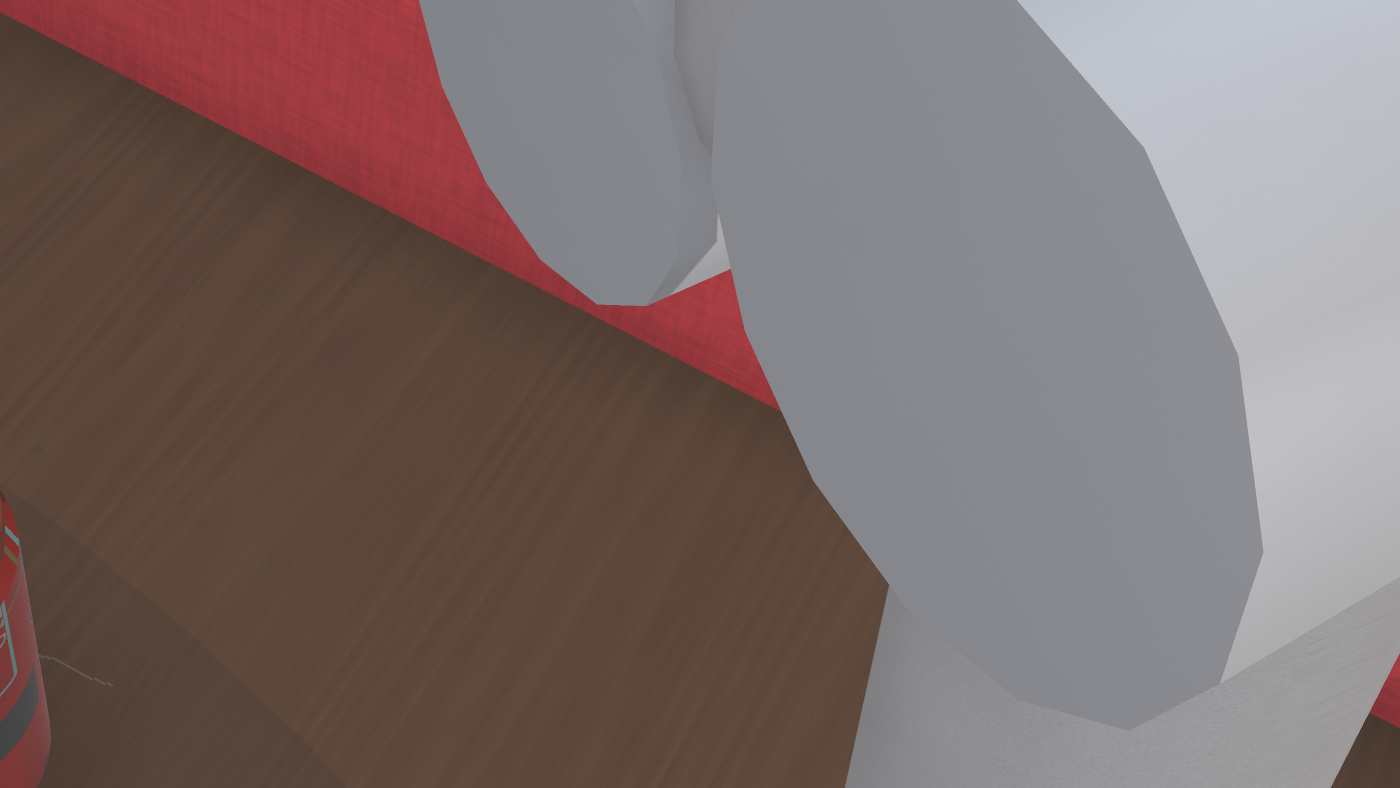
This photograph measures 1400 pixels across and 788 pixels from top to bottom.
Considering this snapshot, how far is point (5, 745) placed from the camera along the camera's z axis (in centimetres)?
68.8

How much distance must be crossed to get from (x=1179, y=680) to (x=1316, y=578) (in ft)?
0.065

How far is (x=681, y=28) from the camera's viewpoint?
0.401 m

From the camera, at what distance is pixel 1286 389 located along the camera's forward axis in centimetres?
23.2

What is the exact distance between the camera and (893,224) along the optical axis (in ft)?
0.893

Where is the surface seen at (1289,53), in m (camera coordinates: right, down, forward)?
(0.060, -0.035, 0.237)

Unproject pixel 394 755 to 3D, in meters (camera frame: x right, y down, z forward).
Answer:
(-0.100, 0.118, 0.764)

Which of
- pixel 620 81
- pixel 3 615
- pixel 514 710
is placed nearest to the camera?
pixel 620 81

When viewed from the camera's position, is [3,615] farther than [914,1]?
Yes

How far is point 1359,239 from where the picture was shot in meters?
0.235

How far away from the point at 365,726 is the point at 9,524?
0.166 meters

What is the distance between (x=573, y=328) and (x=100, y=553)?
0.630 feet

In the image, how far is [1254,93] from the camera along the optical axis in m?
0.233

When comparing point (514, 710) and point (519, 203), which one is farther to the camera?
point (514, 710)

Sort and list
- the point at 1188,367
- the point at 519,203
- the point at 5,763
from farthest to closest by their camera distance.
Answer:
the point at 5,763 > the point at 519,203 > the point at 1188,367

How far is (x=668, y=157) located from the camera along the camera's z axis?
1.360 ft

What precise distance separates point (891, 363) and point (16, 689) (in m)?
0.456

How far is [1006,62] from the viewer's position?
24.1cm

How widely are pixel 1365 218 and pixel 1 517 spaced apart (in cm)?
46.9

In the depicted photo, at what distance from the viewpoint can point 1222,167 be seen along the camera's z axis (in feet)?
0.755

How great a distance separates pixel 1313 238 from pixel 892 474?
0.078 meters

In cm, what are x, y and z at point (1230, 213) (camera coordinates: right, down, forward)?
(5.2, -1.8, 23.0)

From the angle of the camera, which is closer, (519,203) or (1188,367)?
(1188,367)
